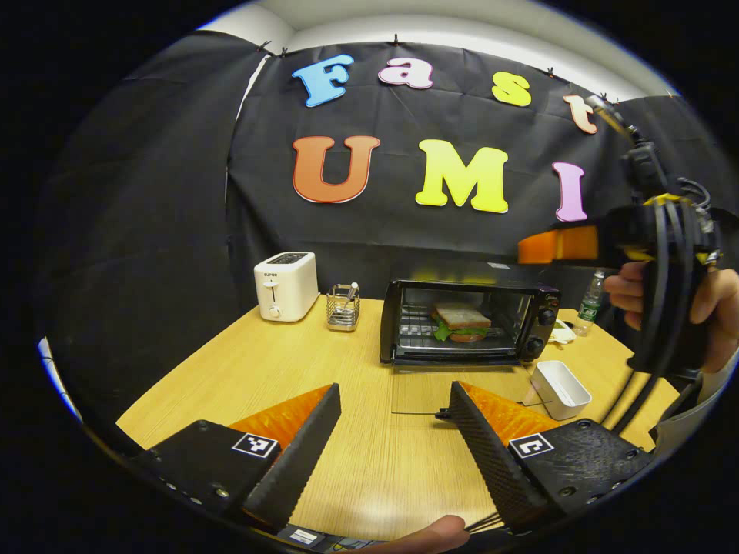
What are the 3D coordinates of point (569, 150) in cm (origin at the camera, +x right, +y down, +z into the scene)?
(76.7, -59.3, 60.3)

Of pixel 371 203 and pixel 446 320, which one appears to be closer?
pixel 446 320

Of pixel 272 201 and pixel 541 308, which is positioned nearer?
pixel 541 308

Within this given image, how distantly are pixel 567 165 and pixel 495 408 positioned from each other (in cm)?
103.1

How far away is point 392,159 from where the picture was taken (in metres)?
0.741

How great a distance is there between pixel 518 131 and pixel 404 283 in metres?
0.864

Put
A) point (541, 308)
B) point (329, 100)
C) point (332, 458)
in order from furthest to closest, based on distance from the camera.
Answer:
point (329, 100) > point (541, 308) > point (332, 458)

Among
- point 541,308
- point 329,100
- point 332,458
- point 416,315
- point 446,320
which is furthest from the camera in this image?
point 329,100

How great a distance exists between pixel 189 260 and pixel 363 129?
769 millimetres

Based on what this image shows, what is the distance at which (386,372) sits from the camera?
41.3cm

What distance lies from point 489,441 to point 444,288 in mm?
320

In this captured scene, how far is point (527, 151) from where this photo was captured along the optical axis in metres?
0.666

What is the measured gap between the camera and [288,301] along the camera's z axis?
0.562m

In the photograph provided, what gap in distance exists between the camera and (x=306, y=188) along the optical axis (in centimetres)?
77.7

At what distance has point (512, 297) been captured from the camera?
0.444 m

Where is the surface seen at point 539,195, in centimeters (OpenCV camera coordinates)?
(60.4, -34.5, 69.1)

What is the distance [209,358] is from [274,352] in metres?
0.145

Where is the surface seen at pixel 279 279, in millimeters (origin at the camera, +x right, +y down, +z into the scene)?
(-210, 6, 543)

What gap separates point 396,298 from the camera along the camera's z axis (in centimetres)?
38.6

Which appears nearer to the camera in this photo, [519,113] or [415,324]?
[415,324]

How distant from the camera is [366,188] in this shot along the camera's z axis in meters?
0.771

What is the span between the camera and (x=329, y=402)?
0.400 feet

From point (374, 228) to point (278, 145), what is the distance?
504 mm
